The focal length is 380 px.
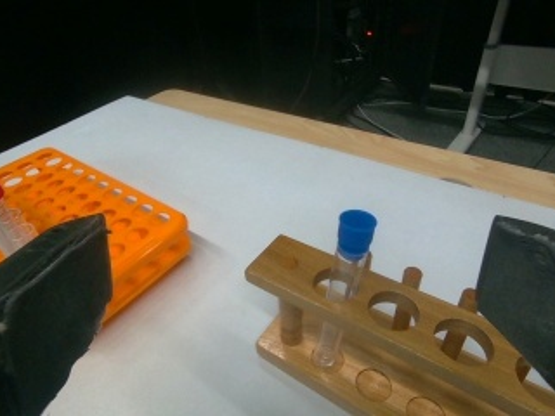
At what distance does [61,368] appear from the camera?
0.066 metres

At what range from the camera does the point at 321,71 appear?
1.616 m

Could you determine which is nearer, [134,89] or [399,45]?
[134,89]

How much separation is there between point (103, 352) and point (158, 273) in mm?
69

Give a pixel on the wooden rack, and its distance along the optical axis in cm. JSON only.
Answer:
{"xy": [391, 338], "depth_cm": 16.6}

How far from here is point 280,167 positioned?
44.1 cm

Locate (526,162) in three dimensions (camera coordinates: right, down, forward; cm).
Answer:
(96.8, -18.0, 152.3)

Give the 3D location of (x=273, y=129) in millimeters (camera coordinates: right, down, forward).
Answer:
(-7, -118, 563)

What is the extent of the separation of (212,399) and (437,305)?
0.147 m

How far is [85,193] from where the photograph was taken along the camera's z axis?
33.8cm

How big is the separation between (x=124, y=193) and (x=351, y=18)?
6.231 feet

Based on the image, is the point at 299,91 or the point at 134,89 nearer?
the point at 134,89

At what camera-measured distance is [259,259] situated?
20.8 centimetres

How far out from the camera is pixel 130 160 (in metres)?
0.478

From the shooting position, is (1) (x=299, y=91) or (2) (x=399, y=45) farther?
(2) (x=399, y=45)

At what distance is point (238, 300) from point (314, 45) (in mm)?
1432

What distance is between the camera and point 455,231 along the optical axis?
0.339 metres

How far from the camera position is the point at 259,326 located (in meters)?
0.273
